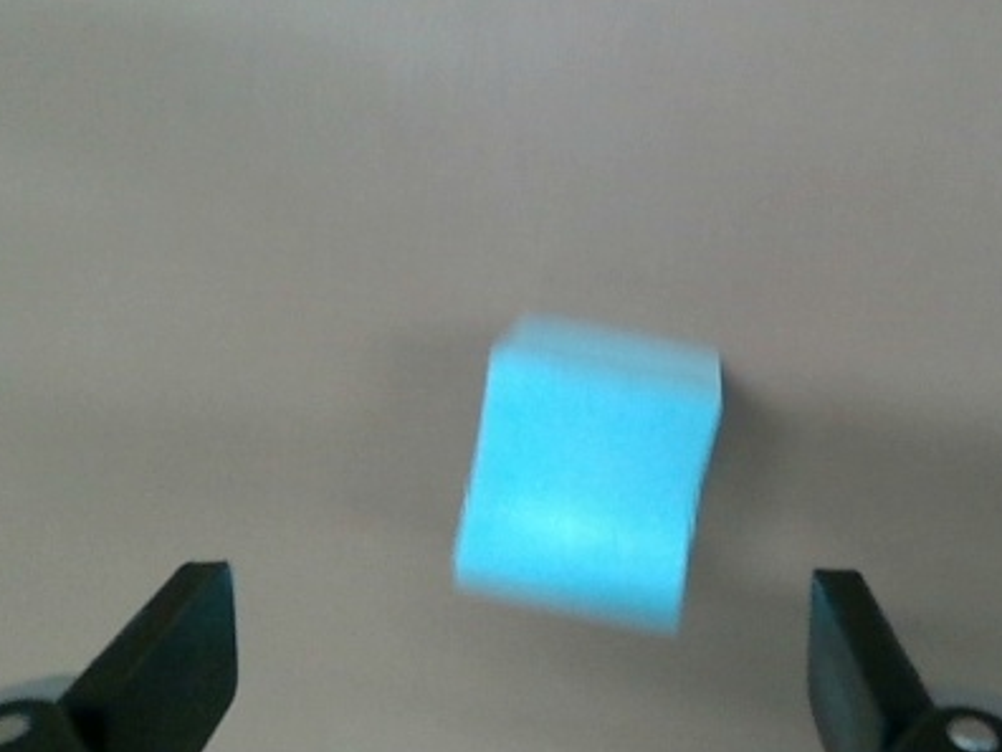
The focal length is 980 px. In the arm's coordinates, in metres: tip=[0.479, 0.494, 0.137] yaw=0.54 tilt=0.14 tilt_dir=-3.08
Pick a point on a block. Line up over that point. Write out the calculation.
Block: at (598, 431)
Spot straight below the gripper: (594, 450)
Offset right in the picture ≈ 0.000 m
Offset up in the picture ≈ 0.004 m
Picture right, in the arm's axes = (cos(yaw), sin(yaw)) = (cos(0.54), sin(0.54)) = (0.858, 0.514)
Picture up, in the arm's axes = (-sin(yaw), cos(yaw)) = (-0.514, 0.858)
Move = offset right × picture right + offset up × picture up = 0.000 × (0.858, 0.514) + 0.004 × (-0.514, 0.858) = (-0.002, 0.003) m
Target = tip + move = (0.479, 0.494) + (-0.002, 0.003) = (0.477, 0.497) m
Distance to move = √((-0.002)² + 0.003²) = 0.004 m
Lined up to begin with (within 0.02 m)? 0.004 < 0.02, so yes
